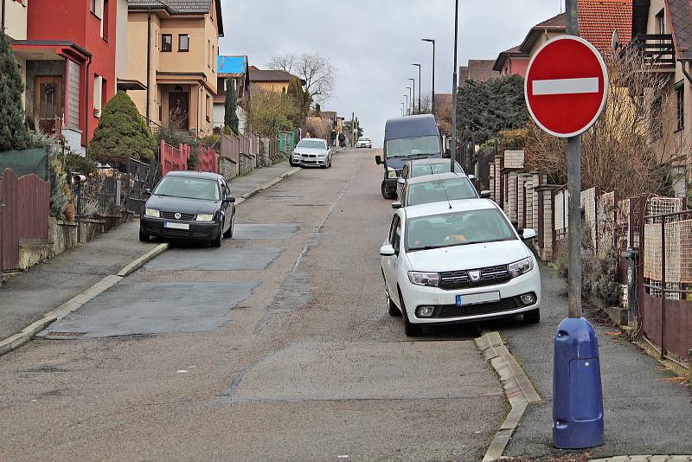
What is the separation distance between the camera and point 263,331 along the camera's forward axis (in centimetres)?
1505

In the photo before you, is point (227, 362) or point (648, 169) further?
point (648, 169)

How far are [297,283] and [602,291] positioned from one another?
6.96 m

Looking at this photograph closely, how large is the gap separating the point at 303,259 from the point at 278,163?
153 ft

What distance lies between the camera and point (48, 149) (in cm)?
2255

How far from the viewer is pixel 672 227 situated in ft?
35.4

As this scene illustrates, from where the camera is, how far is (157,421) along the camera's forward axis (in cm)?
927

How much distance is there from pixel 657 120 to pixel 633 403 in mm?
18451

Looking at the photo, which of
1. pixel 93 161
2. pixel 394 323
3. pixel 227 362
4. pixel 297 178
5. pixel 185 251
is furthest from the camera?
pixel 297 178

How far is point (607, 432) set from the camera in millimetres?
7793

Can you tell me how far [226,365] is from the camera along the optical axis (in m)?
12.4

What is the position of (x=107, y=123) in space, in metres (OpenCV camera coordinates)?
(-7.32, -3.31, 34.06)

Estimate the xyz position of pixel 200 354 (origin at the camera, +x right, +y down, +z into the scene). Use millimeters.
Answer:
(-1750, 1480, 13312)

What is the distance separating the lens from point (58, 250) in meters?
23.3

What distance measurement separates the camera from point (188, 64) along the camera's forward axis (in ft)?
203

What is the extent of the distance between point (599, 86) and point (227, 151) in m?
44.4

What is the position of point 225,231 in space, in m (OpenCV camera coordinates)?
(-3.03, 0.01, 27.86)

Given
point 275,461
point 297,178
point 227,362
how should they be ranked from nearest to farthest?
point 275,461, point 227,362, point 297,178

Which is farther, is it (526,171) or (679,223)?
(526,171)

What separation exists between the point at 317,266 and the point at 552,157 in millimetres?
6070

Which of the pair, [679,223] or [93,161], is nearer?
[679,223]

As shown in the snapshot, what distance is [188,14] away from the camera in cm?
6188

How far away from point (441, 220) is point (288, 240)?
12376mm
